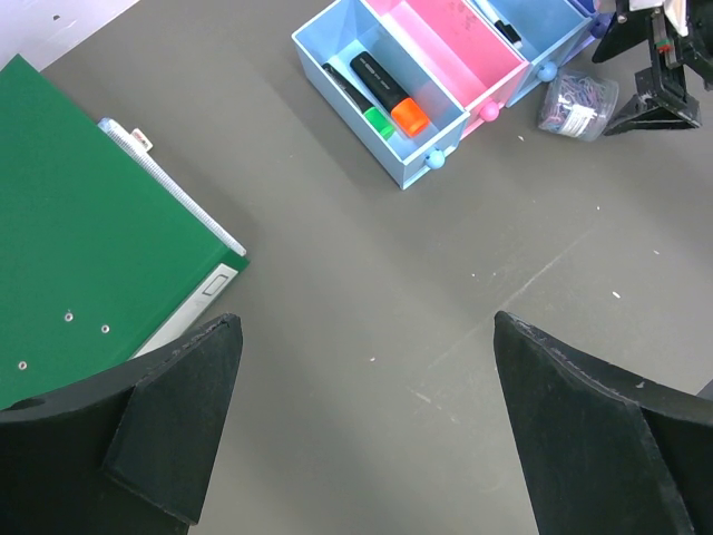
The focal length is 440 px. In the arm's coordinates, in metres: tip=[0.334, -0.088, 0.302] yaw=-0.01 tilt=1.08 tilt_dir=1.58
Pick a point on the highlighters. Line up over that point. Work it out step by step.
Highlighters: pixel (384, 94)
Going straight down, the gripper lands at: (378, 347)
Offset right in the picture: about 0.008 m
Offset up in the picture: about 0.255 m
Picture right, in the arm's axes = (cos(yaw), sin(yaw)) = (cos(-0.01), sin(-0.01)) = (1.000, -0.010)
Picture up, in the arm's axes = (-sin(yaw), cos(yaw)) = (0.010, 1.000)
Move = offset right * picture right + offset up * picture up = 0.008 * (1.000, -0.010) + 0.255 * (0.010, 1.000) = (0.011, 0.255) m
Target = tip + move = (0.334, -0.088) + (0.011, 0.255) = (0.345, 0.167) m
Length of the move = sqrt(0.011^2 + 0.255^2) = 0.255 m
Lined up before the move (within 0.02 m)? 0.255 >= 0.02, so no
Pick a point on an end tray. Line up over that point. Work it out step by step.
End tray: pixel (412, 176)
Going straight down, the gripper lands at: (378, 347)
Offset right in the picture: about 0.035 m
Offset up in the picture: about 0.166 m
Picture right, in the arm's axes = (cos(yaw), sin(yaw)) = (cos(-0.01), sin(-0.01)) = (1.000, -0.010)
Picture up, in the arm's axes = (-sin(yaw), cos(yaw)) = (0.010, 1.000)
Move = offset right * picture right + offset up * picture up = 0.035 * (1.000, -0.010) + 0.166 * (0.010, 1.000) = (0.037, 0.166) m
Target = tip + move = (0.334, -0.088) + (0.037, 0.166) = (0.371, 0.078) m
Length of the move = sqrt(0.037^2 + 0.166^2) = 0.170 m
Lined up before the move (within 0.02 m)? 0.170 >= 0.02, so no
